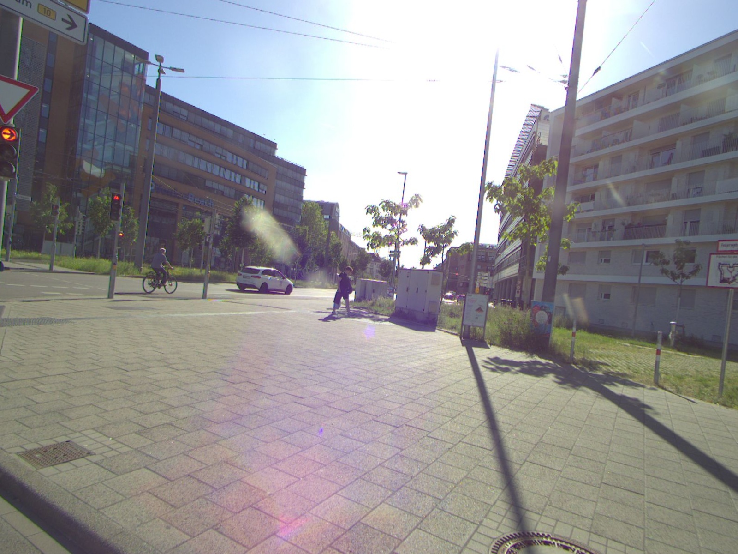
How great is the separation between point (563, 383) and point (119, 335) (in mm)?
7598

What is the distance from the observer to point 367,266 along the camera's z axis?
70.0 metres

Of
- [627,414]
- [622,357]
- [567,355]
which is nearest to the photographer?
[627,414]

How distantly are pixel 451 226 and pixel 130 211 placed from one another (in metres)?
45.0

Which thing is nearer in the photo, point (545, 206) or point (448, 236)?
point (545, 206)

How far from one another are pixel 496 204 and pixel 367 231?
10.4 metres

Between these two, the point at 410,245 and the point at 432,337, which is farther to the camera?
the point at 410,245

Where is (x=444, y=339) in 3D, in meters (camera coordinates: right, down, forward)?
(2.02, 1.62, 12.16)

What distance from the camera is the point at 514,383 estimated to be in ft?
23.4

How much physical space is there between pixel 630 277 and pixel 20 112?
41372 millimetres

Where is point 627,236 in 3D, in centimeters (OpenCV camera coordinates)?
(2181, -331, 3831)

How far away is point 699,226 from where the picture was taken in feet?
108

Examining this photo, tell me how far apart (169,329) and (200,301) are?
812cm

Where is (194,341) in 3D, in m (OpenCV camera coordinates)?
(-3.04, 1.09, 7.94)

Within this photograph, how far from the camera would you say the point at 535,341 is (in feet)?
37.8

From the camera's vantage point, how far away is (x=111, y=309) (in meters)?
11.5

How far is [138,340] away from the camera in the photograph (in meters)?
7.59

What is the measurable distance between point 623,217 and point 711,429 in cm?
3921

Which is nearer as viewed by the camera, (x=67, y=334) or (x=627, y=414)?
(x=627, y=414)

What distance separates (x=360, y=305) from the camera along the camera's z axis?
23.5m

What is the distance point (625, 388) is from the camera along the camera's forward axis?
7.66 metres

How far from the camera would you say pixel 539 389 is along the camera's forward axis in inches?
269

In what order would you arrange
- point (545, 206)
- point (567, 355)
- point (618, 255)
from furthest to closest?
point (618, 255)
point (545, 206)
point (567, 355)
